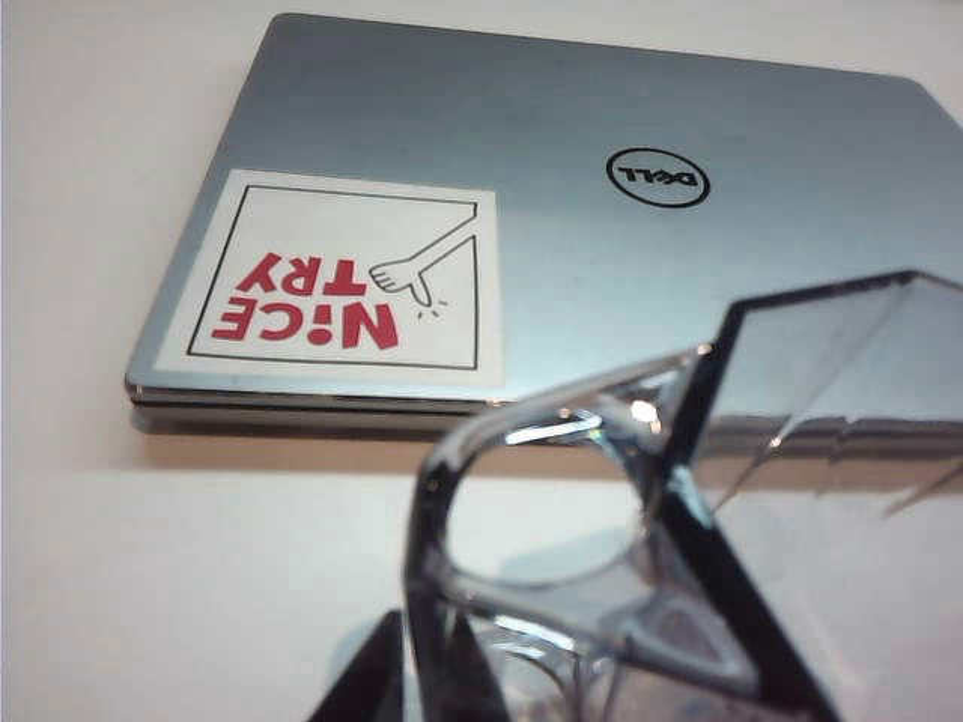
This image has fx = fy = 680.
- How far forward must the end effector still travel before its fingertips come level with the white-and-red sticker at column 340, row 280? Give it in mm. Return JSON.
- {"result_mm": 124}
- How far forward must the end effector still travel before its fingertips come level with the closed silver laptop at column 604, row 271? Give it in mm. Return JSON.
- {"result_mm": 143}
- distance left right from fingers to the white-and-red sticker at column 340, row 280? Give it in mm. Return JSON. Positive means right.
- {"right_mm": -38}
